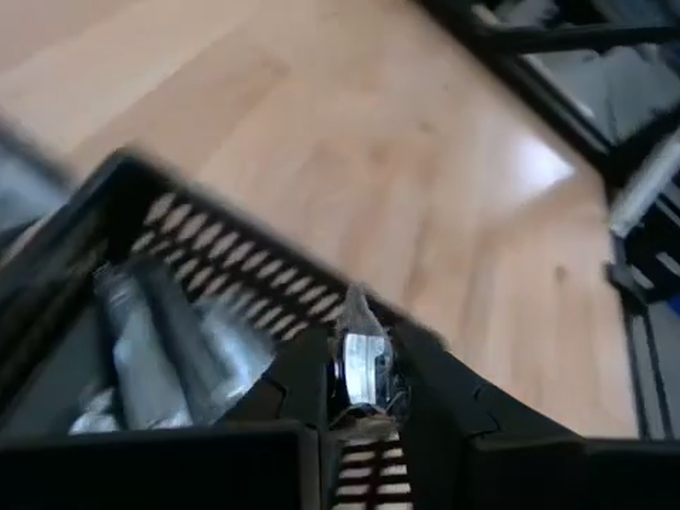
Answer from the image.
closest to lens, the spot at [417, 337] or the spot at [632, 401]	The spot at [417, 337]
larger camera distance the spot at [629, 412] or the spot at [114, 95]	The spot at [629, 412]
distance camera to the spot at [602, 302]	44 cm
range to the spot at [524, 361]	32 cm
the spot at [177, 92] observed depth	25 cm
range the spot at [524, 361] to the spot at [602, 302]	17 cm
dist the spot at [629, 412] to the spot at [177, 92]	40 cm
